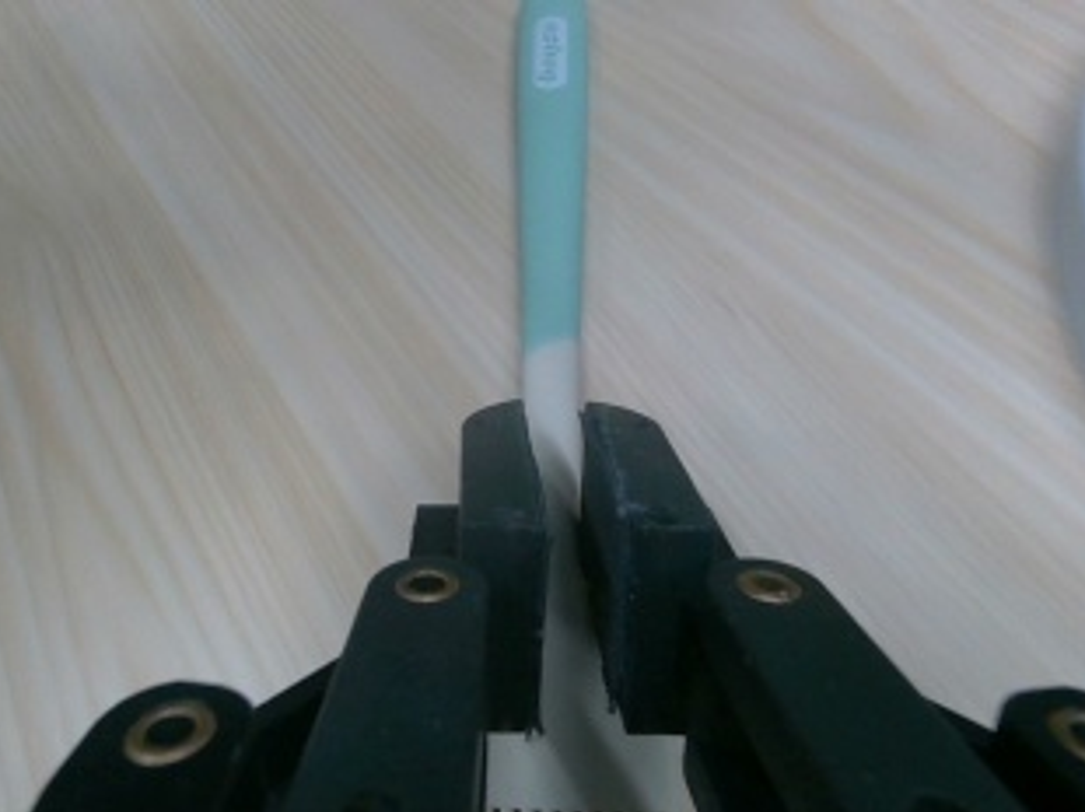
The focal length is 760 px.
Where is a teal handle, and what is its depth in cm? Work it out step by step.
Pixel: (551, 194)
Opposite edges: (519, 175), (582, 175)
Size in the image = 582 - 519 = 63 px
Actual size: about 1.2 cm
Distance from the camera = focal length * actual size / size in the image = 760 * 1.2 / 63 = 14.5 cm
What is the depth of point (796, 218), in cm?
14.2
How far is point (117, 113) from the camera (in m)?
0.175
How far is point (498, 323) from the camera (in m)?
0.136
